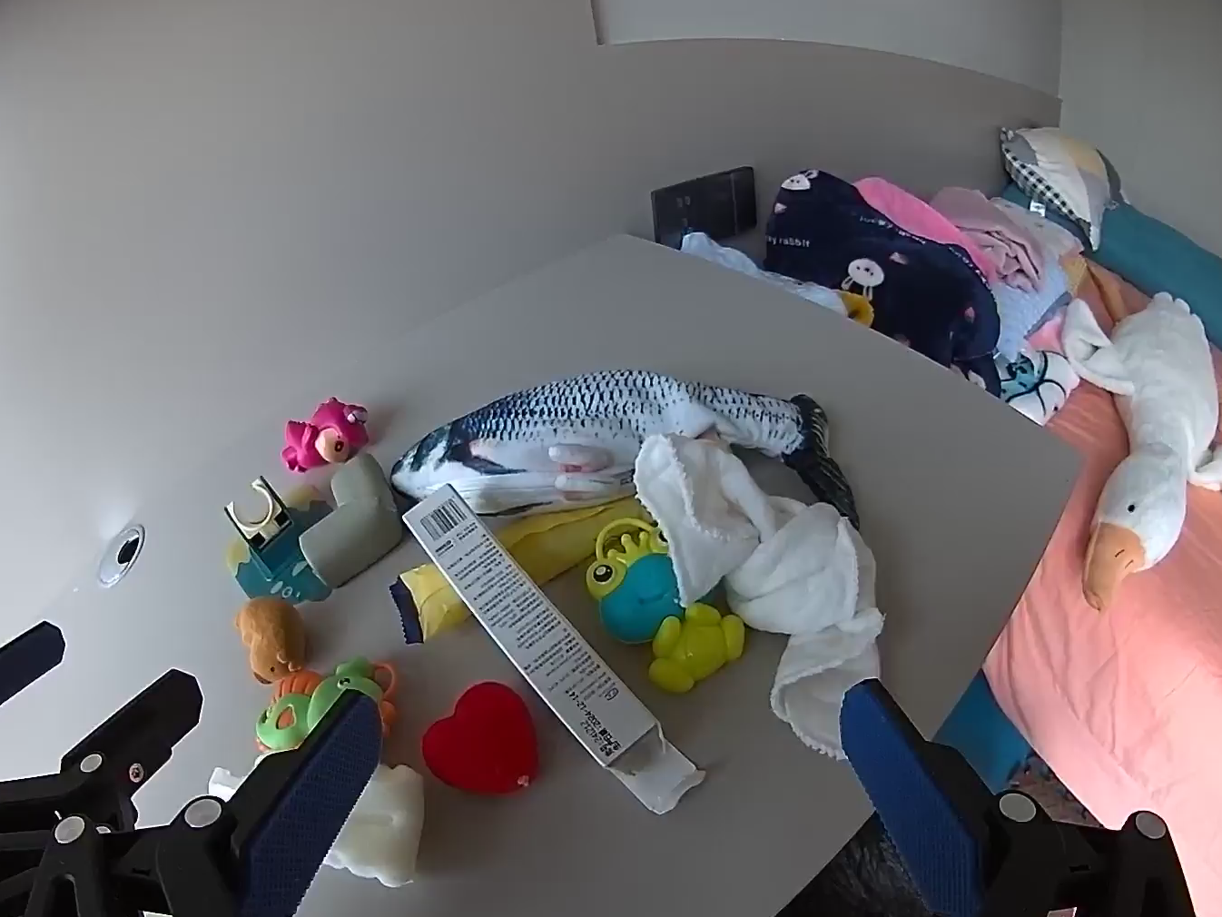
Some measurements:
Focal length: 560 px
With respect to the heart seen at column 480, row 749, what is the relative position of the towel seen at column 798, row 573 along the camera's left/right, up/down and forward/back axes?
125 millimeters to the right, 69 millimeters up and 7 millimeters forward
Considering the gripper fingers open to 70 millimeters, is the frog toy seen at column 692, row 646 narrow enough to fit between them?
Yes
If the robot picked up the heart, which horizontal direction would it need to carry it to reach the frog toy?
Right
